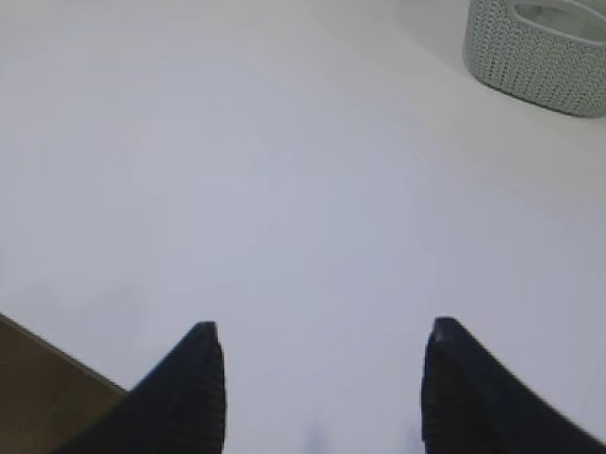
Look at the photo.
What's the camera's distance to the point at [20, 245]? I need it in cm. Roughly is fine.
39
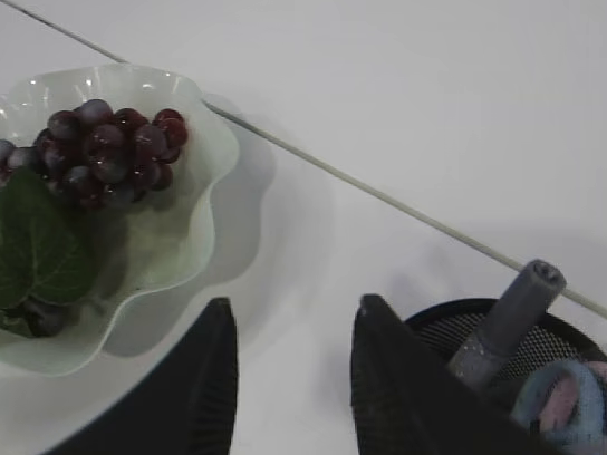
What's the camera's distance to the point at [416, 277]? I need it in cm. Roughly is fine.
31
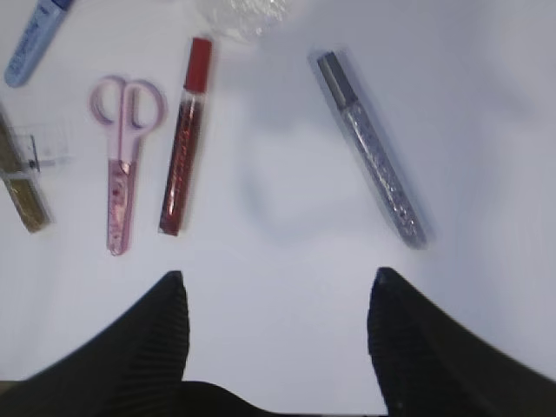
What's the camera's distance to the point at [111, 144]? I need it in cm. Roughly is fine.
30
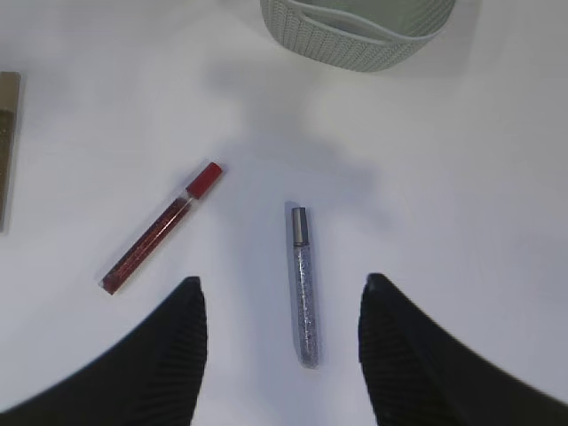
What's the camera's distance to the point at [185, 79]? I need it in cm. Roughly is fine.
38
